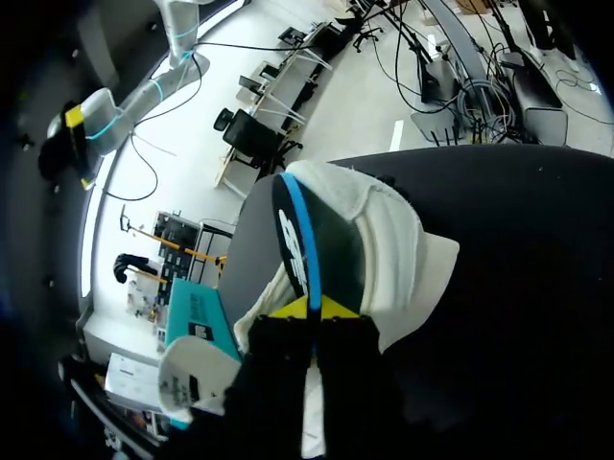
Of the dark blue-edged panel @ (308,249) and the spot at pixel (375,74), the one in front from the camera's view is the dark blue-edged panel @ (308,249).
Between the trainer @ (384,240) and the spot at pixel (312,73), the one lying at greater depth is the spot at pixel (312,73).
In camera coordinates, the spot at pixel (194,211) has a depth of 269 cm.
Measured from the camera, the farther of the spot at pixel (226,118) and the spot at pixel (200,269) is the spot at pixel (200,269).
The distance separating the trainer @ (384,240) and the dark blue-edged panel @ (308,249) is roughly 3 cm.
